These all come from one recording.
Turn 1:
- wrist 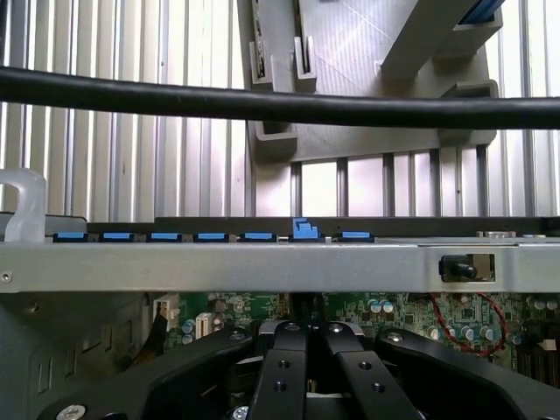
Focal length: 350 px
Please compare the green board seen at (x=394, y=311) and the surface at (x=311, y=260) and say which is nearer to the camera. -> surface at (x=311, y=260)
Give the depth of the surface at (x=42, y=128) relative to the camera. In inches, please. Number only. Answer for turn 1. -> 12
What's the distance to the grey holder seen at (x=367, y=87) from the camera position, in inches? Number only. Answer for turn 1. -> 12
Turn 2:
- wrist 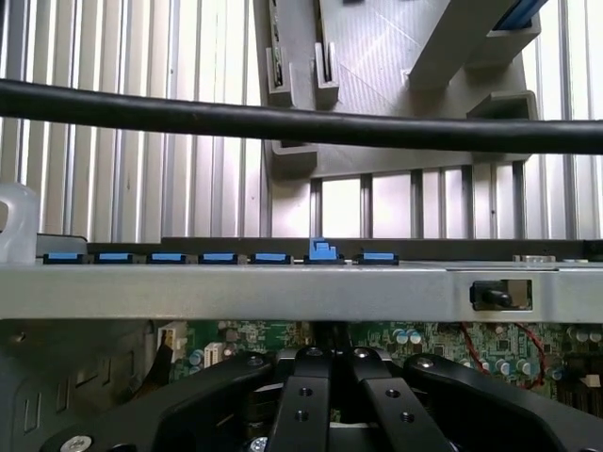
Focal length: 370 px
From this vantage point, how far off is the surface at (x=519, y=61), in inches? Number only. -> 11
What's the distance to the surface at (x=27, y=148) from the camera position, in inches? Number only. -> 12
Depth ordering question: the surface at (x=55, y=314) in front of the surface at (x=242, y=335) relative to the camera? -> Yes.
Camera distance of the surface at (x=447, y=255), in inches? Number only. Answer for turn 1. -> 5
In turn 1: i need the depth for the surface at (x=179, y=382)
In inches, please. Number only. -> 3
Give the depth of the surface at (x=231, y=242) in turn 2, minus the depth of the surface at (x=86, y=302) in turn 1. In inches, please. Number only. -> 4
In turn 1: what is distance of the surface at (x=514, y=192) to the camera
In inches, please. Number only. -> 11
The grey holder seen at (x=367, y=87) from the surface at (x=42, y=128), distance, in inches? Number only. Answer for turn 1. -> 11
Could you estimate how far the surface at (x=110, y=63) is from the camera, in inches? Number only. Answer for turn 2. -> 12
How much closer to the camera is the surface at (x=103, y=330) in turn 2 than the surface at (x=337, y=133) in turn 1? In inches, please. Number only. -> 4
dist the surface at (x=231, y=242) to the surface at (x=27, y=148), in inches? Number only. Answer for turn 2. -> 7
